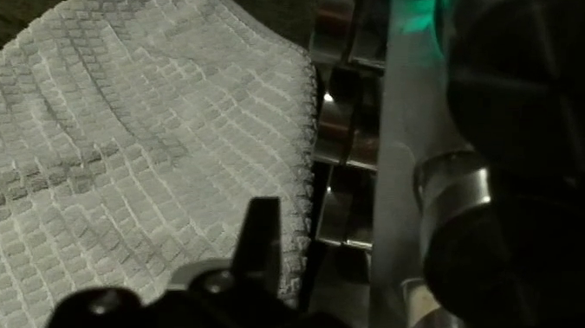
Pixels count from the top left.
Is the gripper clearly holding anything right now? no, nothing clearly held
Would you say the spot at pixel (475, 119) sits under 5 cm away from the camera? Return a boolean. False
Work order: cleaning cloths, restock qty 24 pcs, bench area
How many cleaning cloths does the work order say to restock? 24 pcs
how far the spot located at (551, 58) from the spot at pixel (470, 193) 5 cm
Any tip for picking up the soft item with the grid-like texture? pinch a fold or edge and lift gently
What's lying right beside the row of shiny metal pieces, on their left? a pale textured cloth
